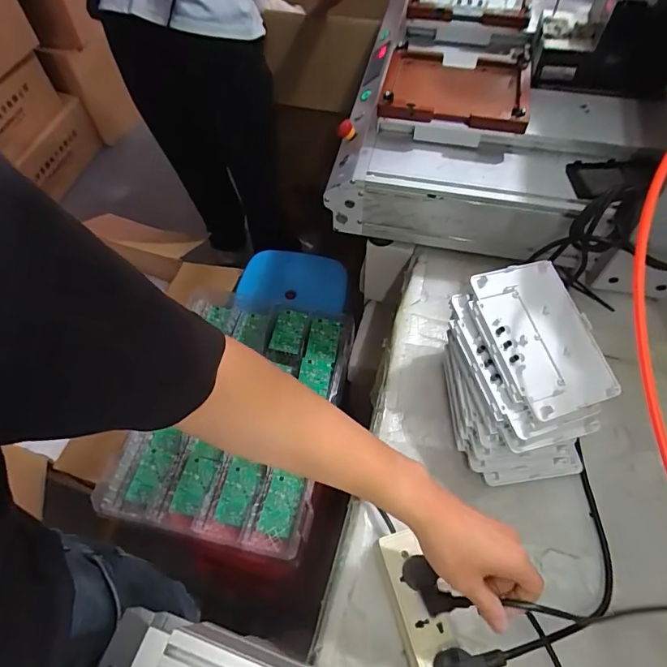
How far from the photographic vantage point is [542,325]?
54.9cm

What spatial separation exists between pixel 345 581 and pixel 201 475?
38.5cm

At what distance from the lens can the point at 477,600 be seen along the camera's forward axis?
1.319 ft

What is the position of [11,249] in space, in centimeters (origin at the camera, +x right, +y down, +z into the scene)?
(-12.6, -3.3, 17.9)

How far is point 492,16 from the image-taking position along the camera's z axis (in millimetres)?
777

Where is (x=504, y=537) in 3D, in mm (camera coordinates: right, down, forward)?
(150, 180, 403)

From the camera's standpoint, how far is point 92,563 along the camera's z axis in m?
0.49

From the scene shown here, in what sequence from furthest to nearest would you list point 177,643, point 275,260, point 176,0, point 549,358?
point 275,260 → point 176,0 → point 549,358 → point 177,643

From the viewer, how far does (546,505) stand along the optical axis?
56.9cm

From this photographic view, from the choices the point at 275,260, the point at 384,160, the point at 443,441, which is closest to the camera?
the point at 443,441

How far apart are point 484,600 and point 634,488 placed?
31.6cm

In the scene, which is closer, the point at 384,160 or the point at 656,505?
the point at 656,505

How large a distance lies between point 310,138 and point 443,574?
112.9 centimetres

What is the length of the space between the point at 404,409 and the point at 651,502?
1.052 feet

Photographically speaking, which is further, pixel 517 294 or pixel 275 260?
pixel 275 260

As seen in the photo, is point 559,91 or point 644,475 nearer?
point 644,475

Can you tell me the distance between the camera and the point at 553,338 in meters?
0.55

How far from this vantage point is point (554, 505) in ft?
1.87

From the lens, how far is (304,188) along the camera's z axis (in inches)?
56.04

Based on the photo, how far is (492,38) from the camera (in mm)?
801

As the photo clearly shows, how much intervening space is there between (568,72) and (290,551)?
86.8 centimetres

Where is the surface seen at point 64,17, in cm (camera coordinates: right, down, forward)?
(-92.9, -109.1, 158.4)

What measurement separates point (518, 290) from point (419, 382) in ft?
0.61
